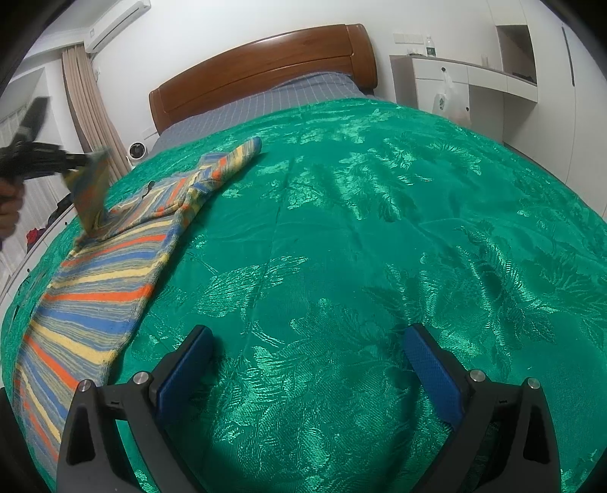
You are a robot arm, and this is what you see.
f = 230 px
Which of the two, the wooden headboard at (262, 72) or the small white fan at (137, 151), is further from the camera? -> Probably the small white fan.
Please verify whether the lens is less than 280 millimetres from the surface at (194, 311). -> Yep.
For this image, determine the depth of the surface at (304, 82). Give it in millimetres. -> That's 1191 millimetres.
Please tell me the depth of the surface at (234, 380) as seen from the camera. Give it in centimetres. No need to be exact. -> Close to 10 centimetres.
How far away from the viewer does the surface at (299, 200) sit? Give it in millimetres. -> Depth: 207 millimetres.
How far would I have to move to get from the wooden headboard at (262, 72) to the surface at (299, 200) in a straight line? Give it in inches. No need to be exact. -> It comes to 66 inches.
